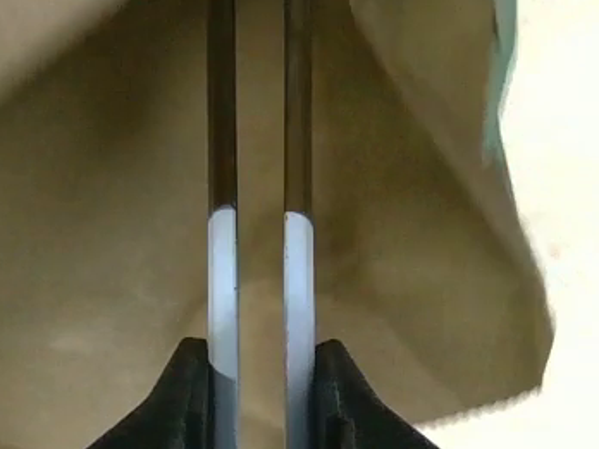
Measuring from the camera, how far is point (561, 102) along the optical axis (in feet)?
0.819

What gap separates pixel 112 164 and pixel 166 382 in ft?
0.448

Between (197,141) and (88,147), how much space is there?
3.4 centimetres

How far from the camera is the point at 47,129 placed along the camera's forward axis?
23.3cm

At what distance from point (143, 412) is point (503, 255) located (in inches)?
6.49

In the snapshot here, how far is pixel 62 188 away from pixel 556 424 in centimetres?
17.7

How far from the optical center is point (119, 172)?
0.236 metres

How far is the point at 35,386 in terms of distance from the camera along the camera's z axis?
0.761ft

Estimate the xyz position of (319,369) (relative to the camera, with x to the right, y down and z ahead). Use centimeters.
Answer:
(0.3, 2.4, 12.3)

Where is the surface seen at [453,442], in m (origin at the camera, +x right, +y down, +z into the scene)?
(0.050, 0.071, 0.238)

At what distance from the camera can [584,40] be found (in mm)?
252

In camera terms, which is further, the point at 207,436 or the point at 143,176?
the point at 143,176

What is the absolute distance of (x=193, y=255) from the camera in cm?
23.6

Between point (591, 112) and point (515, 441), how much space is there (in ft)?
0.363

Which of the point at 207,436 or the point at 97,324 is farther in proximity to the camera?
the point at 97,324

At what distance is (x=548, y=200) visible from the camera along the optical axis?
0.247 meters

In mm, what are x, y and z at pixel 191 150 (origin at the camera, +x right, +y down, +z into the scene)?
(-34, -23, 237)

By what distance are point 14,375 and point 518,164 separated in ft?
0.580

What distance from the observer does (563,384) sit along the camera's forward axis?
242mm

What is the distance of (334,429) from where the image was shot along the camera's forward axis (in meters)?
0.100
